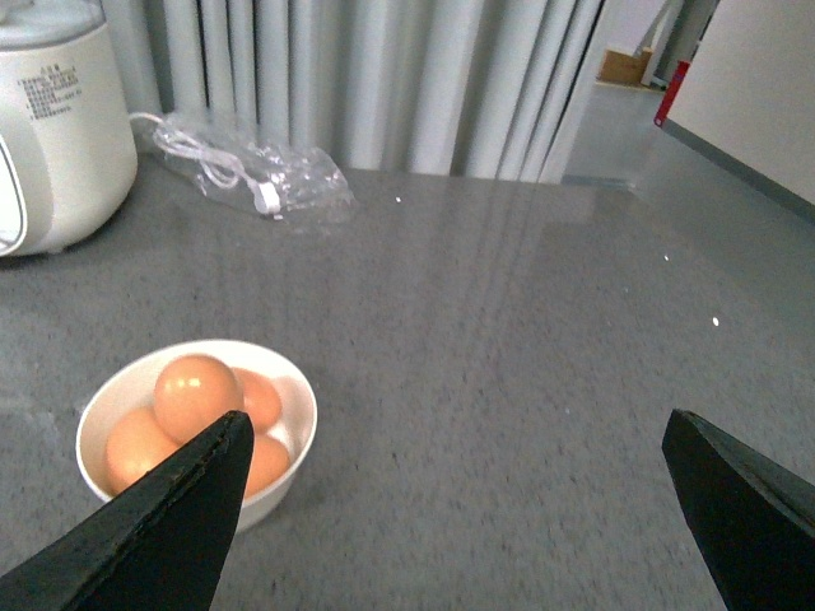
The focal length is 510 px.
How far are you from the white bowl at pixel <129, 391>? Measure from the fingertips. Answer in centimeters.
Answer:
25.0 cm
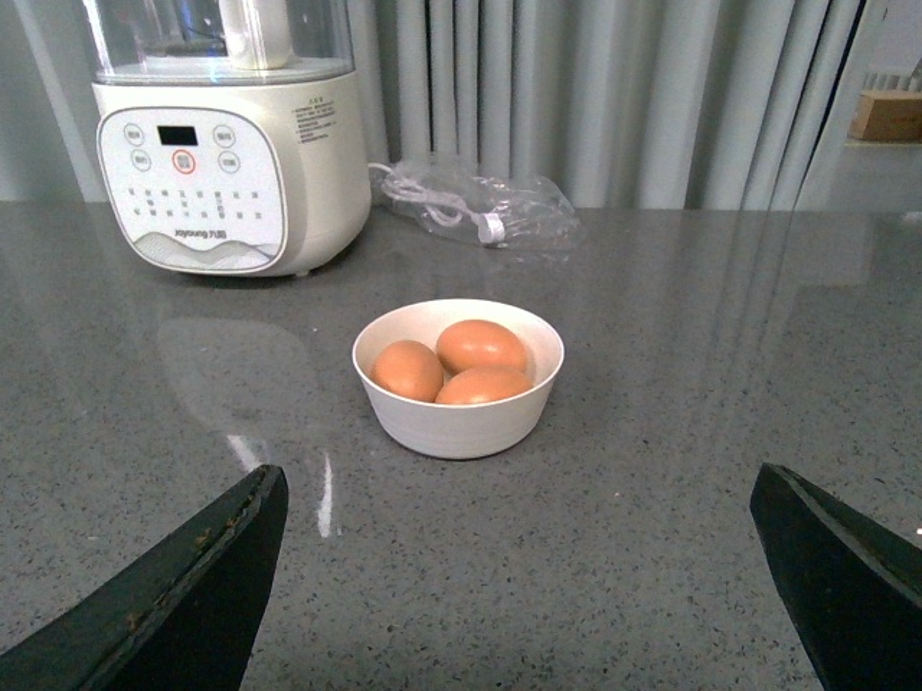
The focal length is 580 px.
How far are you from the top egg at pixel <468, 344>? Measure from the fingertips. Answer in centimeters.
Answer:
24.5 cm
